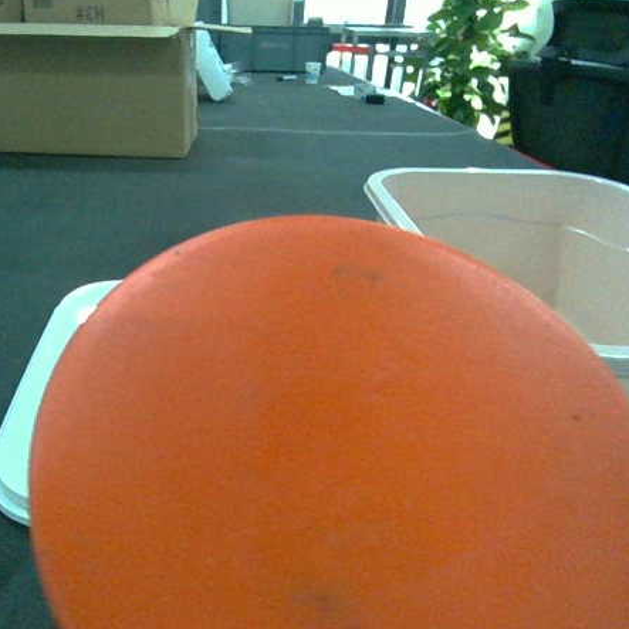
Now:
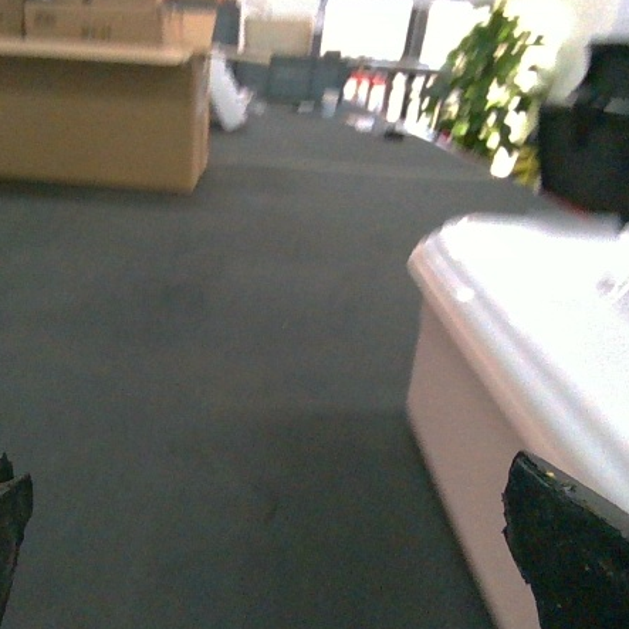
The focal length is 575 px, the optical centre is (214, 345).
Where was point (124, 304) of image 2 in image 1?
[134, 249]
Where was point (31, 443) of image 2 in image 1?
hidden
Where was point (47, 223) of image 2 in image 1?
[57, 189]
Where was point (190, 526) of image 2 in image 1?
hidden
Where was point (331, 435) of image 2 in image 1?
hidden
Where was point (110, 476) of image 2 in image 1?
hidden
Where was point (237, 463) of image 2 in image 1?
hidden
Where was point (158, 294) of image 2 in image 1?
[163, 241]
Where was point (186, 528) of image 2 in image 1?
hidden
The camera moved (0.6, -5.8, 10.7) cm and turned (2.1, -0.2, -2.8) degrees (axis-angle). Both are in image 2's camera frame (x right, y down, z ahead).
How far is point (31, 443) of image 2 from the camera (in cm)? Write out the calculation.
Same point in image 1: hidden, so can't triangulate
Estimated depth ≈ 43.4 cm
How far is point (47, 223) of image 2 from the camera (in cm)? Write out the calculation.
Same point in image 1: (57, 189)
Lens distortion: small
Corrected for the turn = (57, 189) rotated by (-2.1, 0.2, 2.8) degrees = (68, 204)
Shift in x = 68 − 47 = 21 px
Pixels from centre = 68 − 214 = -146 px
Depth = (focal length × move right − pixels from centre × move ahead) ÷ shift = (575 × 0.6 − (-146) × 10.7) ÷ 21 = (345 − (-1562.2)) ÷ 21 = 1907.2 ÷ 21 = 90.8 cm
